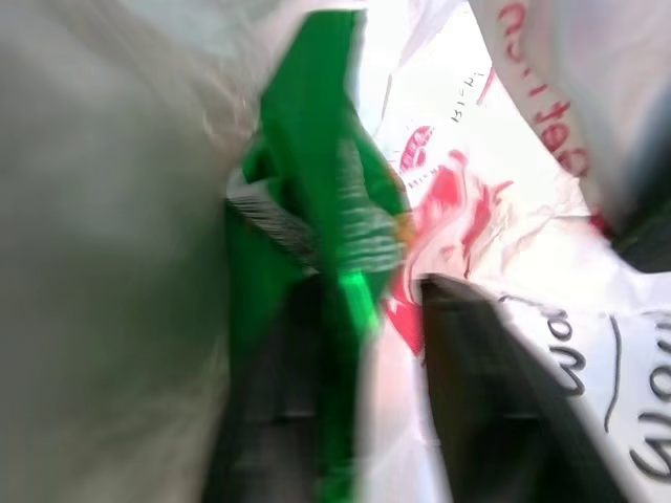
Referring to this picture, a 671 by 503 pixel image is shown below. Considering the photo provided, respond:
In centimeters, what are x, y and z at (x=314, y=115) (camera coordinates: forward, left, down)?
(8.0, 0.3, -2.6)

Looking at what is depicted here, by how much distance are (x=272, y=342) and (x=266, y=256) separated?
39mm

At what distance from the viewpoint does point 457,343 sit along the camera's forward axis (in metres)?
0.07

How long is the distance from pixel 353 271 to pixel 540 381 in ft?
0.11

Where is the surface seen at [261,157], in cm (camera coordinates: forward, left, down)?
(9.6, 1.6, -2.2)

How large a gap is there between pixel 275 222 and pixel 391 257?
0.03m

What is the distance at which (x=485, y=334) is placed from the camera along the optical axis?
7.1 cm

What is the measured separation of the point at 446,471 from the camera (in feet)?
0.25

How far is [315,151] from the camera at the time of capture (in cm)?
7.7

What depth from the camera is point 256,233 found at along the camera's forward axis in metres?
0.10

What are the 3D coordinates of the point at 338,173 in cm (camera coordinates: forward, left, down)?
(7.4, -0.2, -1.4)

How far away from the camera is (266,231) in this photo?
3.92 inches

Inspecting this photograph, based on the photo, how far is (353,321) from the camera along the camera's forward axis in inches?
2.88

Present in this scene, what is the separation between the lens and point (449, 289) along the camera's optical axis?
82 millimetres

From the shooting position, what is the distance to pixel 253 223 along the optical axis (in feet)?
0.34
